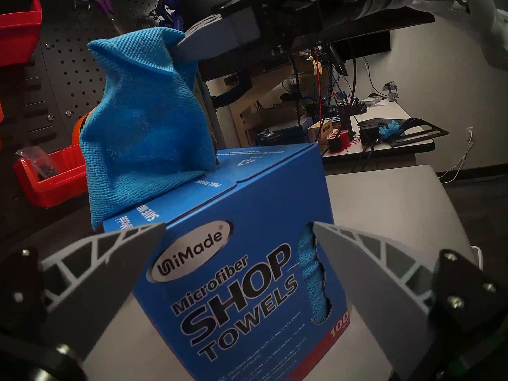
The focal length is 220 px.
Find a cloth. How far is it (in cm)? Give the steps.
Position in the image: (146, 143)
Edge pixels: (123, 35), (154, 196)
Size in pixels = sqrt((154 - 123)^2 + (196 - 35)^2) = 164 px
Real size ≈ 12.7 cm
Distance = focal length * real size / size in pixels = 220 * 12.7 / 164 = 17.0 cm
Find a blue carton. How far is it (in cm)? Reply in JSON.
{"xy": [221, 289], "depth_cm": 14.1}
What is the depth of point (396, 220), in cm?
40.6
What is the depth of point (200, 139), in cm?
20.0
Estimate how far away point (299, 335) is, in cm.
18.8
